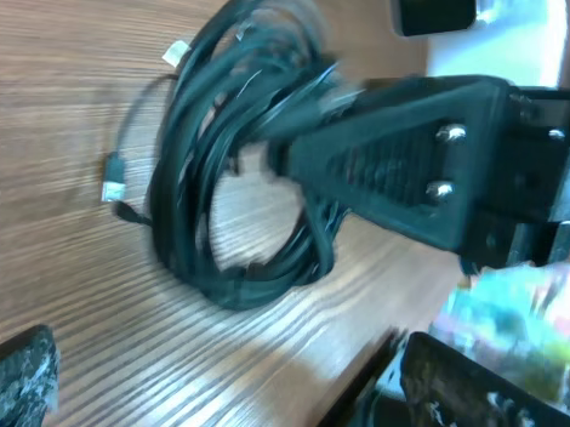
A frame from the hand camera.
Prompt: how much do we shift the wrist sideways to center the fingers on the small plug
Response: Left by 7.8 centimeters.

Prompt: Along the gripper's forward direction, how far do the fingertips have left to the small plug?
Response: Approximately 16.8 centimeters.

